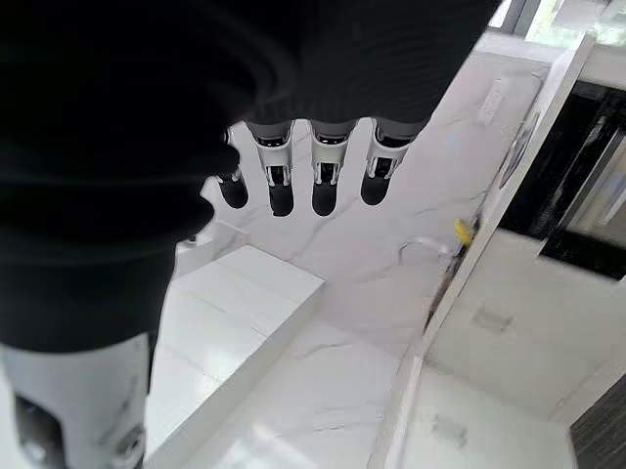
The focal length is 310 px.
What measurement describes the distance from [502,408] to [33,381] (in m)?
1.762

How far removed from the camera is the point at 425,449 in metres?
1.185

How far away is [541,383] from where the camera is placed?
128.4 centimetres

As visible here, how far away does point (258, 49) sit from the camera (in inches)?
3.24

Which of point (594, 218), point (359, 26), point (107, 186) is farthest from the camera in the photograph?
point (594, 218)

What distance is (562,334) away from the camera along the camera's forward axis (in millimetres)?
1194

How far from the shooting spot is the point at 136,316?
0.091 metres

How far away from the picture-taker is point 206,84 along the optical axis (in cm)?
8.0

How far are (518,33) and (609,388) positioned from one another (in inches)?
60.48

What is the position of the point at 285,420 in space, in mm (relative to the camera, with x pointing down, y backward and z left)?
(910, -1642, 70)

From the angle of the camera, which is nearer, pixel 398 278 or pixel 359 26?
pixel 359 26

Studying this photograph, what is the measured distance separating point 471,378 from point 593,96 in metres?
1.176

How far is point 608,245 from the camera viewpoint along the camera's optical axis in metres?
0.950

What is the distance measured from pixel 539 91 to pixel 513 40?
23.5 cm

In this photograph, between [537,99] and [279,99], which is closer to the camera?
[279,99]

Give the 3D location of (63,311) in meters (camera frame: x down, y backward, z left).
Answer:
(0.016, -0.082, 0.062)

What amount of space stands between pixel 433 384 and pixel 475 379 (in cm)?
18.6

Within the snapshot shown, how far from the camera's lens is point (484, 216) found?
1.282 meters

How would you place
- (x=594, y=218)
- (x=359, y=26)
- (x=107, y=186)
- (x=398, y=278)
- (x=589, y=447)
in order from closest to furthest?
1. (x=107, y=186)
2. (x=359, y=26)
3. (x=594, y=218)
4. (x=589, y=447)
5. (x=398, y=278)

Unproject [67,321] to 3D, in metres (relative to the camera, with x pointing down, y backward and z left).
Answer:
(0.020, -0.084, 0.063)

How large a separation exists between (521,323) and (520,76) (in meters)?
1.007

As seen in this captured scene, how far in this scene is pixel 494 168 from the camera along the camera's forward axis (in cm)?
138.5

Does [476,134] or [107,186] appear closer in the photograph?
[107,186]
